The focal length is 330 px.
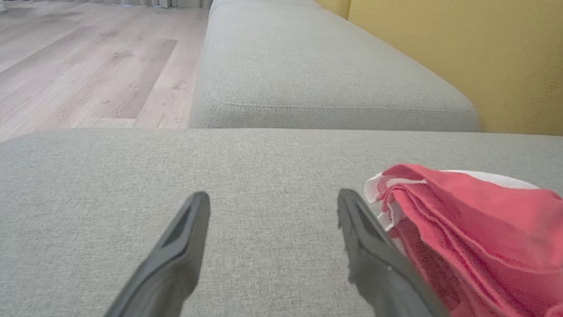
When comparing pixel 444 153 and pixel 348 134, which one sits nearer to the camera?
pixel 444 153

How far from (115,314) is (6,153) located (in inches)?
14.22

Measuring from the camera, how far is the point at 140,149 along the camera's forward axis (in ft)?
1.10

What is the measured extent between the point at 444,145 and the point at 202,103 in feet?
1.30

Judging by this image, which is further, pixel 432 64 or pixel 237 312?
pixel 432 64

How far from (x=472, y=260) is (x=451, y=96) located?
594 millimetres

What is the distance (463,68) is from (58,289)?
836 mm

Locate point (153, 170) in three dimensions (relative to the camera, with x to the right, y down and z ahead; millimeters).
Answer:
(-119, 11, 298)

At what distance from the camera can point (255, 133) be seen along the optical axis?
39.9 cm

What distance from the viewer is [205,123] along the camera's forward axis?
0.57 metres

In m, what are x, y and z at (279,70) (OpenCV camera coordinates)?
(-0.005, -0.168, 0.631)

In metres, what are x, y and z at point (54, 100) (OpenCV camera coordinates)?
(-0.911, -0.235, 1.265)

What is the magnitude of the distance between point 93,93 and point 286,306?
1451 millimetres

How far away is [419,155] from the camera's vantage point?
35.6cm

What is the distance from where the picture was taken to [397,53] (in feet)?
2.83

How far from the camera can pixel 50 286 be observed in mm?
186

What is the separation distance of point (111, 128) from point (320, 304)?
335 millimetres

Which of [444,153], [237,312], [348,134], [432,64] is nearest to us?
[237,312]

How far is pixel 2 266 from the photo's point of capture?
0.643 ft

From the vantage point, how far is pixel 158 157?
32.0 centimetres

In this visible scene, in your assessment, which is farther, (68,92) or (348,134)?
(68,92)

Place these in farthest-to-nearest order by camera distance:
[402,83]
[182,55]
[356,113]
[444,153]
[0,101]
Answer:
[182,55], [0,101], [402,83], [356,113], [444,153]

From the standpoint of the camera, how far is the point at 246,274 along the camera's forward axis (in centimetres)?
20.4
